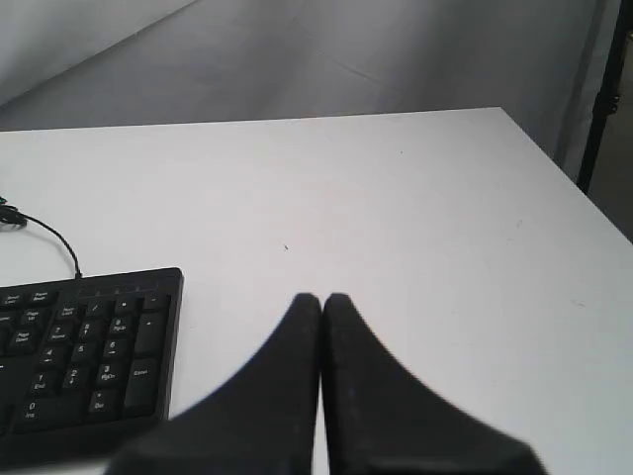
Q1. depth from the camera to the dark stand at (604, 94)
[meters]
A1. 0.845

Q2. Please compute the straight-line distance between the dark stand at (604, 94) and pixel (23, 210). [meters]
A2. 0.885

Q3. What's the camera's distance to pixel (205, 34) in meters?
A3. 0.796

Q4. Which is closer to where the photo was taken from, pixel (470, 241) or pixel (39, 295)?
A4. pixel (39, 295)

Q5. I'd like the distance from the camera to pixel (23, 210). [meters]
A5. 0.475

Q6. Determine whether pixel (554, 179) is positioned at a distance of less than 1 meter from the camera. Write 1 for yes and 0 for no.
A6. 1

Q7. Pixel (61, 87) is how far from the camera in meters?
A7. 0.832

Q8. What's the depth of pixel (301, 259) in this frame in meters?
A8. 0.401

